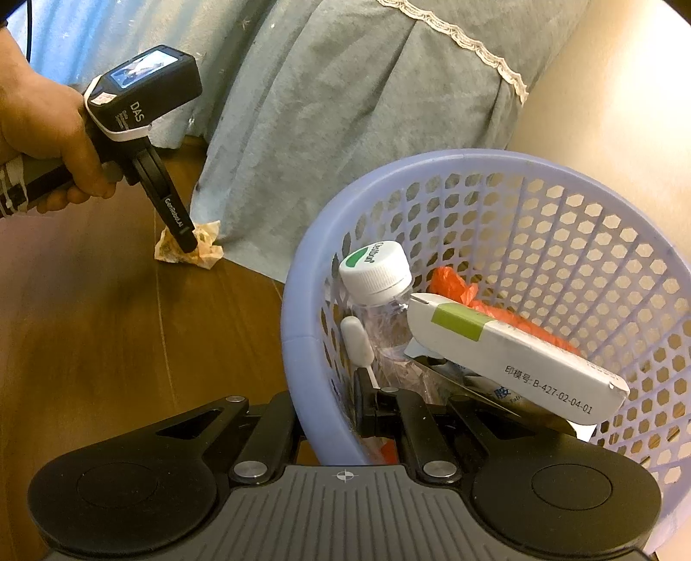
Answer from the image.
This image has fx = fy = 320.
Let me know whether the surface at <259, 327> is farther from the camera than 0.4 m. no
So how far away from us is the surface at <292, 115> in this picture? 0.316 m from the camera.
how far away is the surface at <304, 315> from the camera in this shot The camera is 0.108 m from the surface at <304, 315>.
Report the depth value at the surface at <92, 176>. The surface at <92, 176> sits about 0.165 m away.
Please report the distance between the lens and the surface at <515, 174>. I'd estimate 0.169 m.
Measure the surface at <304, 315> to the surface at <515, 174>, straight line. I get 0.156 m.
How far is the surface at <555, 204> from me, looking through this camera? Roughly 0.167 m.
The surface at <437, 480> and the surface at <92, 176>: distance? Estimated: 0.256 m.
